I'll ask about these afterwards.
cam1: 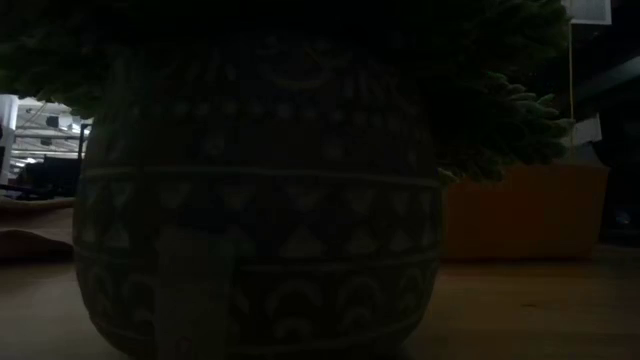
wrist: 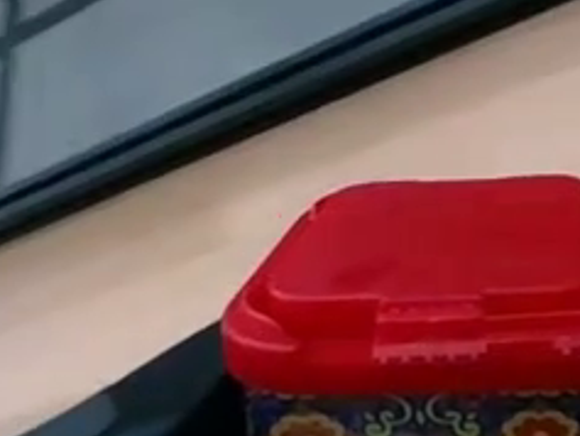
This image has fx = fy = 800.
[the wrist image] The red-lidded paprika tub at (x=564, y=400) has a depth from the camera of 2.6 in.
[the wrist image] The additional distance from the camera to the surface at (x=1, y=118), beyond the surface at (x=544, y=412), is 82.8 in.
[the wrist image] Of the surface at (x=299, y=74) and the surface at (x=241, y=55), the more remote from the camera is the surface at (x=241, y=55).
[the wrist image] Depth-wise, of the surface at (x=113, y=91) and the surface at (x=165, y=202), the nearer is the surface at (x=165, y=202).
